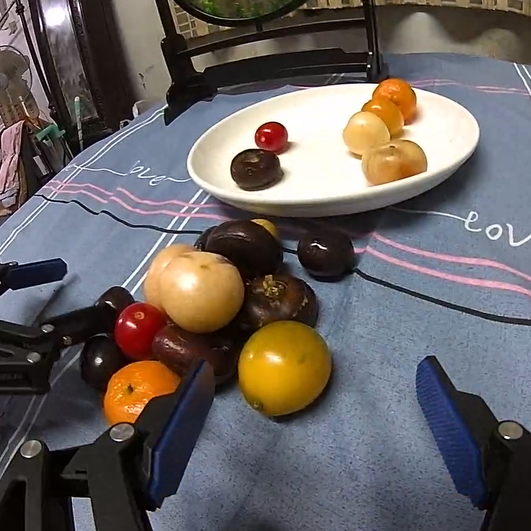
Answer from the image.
the yellow fruit seen at (286, 358) grip opening (centimeters) ... 4.0
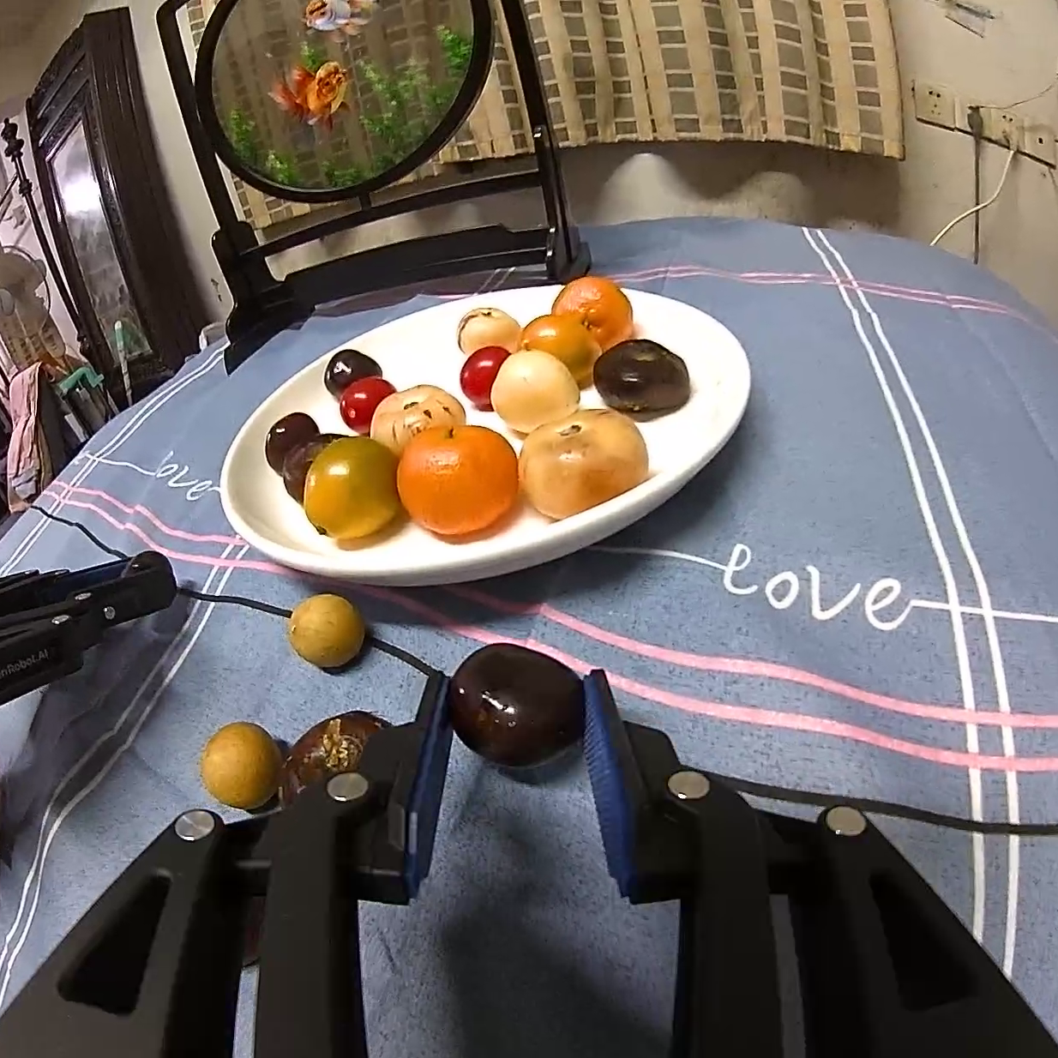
the orange seen at (458, 474) grip opening (centimeters) ... 4.3
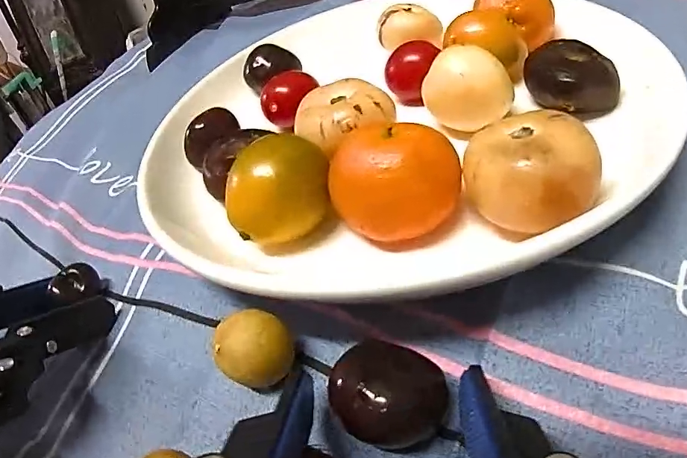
the dark purple oblong fruit seen at (387, 394) grip opening (centimeters) ... 3.1
